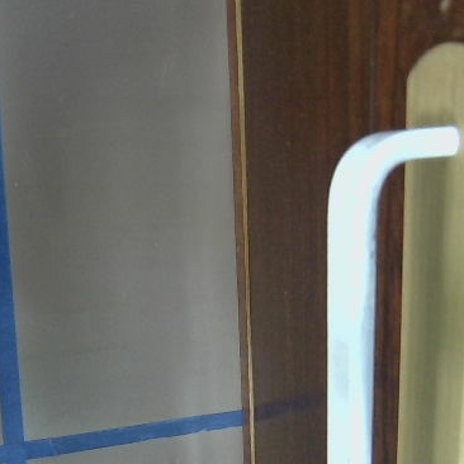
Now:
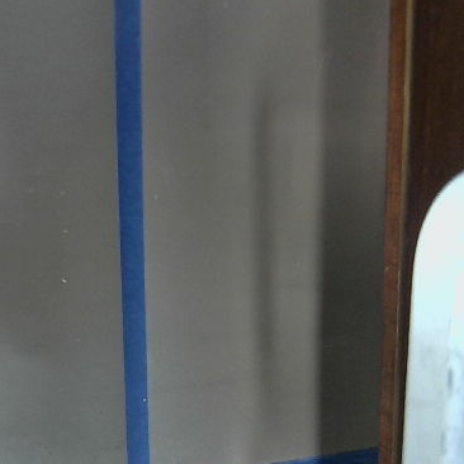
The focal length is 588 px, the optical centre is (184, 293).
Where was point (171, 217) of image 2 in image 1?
[32, 202]
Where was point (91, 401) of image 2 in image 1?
out of view
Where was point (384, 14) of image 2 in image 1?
[222, 23]
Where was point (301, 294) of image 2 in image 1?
[158, 272]
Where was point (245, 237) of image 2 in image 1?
[102, 220]
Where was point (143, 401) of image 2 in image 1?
[14, 367]
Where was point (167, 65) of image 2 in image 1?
[21, 68]
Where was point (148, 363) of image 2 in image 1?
[17, 333]
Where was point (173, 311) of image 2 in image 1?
[37, 286]
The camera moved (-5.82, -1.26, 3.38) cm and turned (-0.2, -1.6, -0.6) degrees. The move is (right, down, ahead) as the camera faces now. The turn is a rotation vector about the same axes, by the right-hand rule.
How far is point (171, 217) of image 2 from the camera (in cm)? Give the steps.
Same point in image 1: (32, 202)
Lens distortion: small
Without the rotation = (32, 202) rotated by (0.2, 1.6, 0.6) degrees = (50, 199)
Parallax in x = 50 - 171 = -121 px
Pixels from centre = 50 - 184 = -134 px
Depth = (focal length · move right - pixels from centre · move ahead) / parallax = (588 · (-5.82) - (-134) · 3.38) / (-121) = (-3422.16 - (-452.92)) / (-121) = -2969.24 / (-121) = 24.5 cm
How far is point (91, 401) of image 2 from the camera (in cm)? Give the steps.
Same point in image 1: out of view, so can't triangulate
Estimated depth ≈ 25.2 cm
